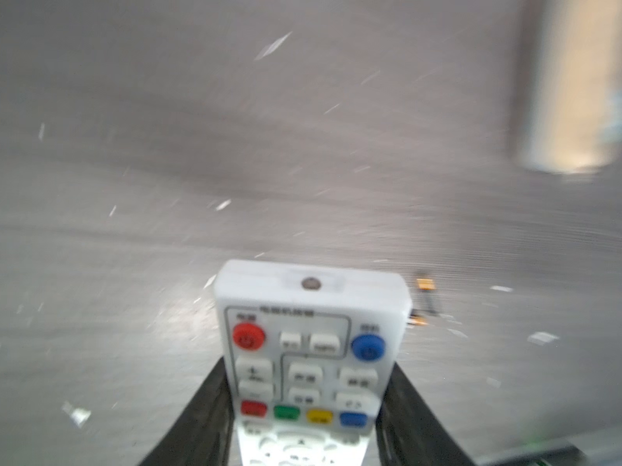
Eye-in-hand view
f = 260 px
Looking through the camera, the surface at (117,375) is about 0.196 m away.
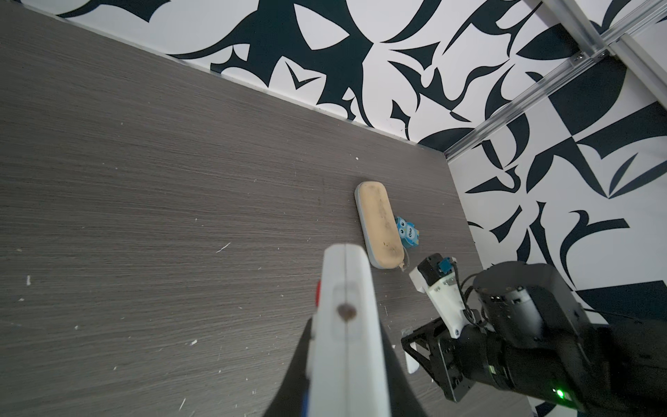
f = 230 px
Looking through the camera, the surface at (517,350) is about 0.235 m away.
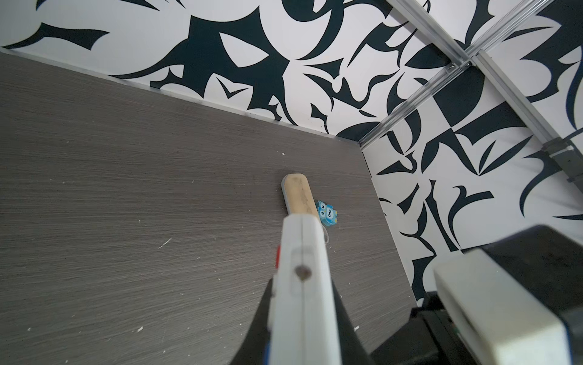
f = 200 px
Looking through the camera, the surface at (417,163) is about 0.734 m away.
